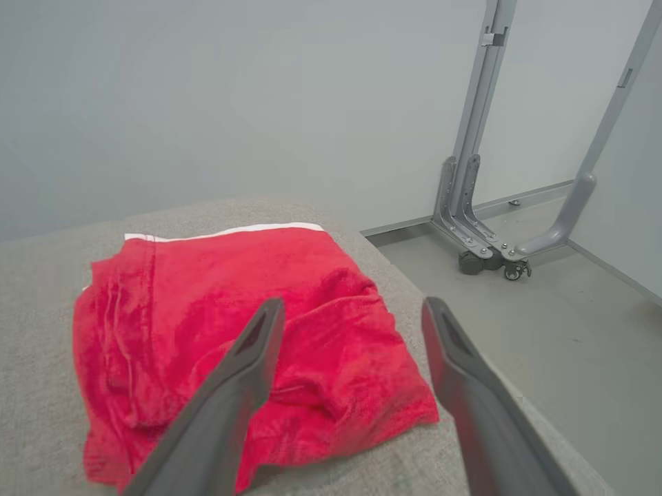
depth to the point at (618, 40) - 83.9 cm
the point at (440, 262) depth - 94.4 cm
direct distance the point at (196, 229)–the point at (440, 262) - 76.4 cm
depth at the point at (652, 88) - 57.2 cm
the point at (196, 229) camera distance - 31.3 cm
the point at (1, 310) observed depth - 21.7 cm
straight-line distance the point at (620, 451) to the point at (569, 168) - 86.1 cm
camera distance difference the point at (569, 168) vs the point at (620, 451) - 57.4 cm
